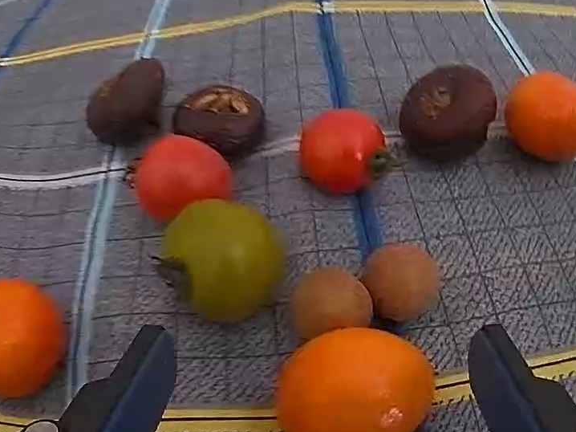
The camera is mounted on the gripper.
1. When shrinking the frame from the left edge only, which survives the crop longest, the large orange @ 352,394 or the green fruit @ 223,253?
the large orange
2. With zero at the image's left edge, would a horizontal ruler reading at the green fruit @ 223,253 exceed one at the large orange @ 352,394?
no
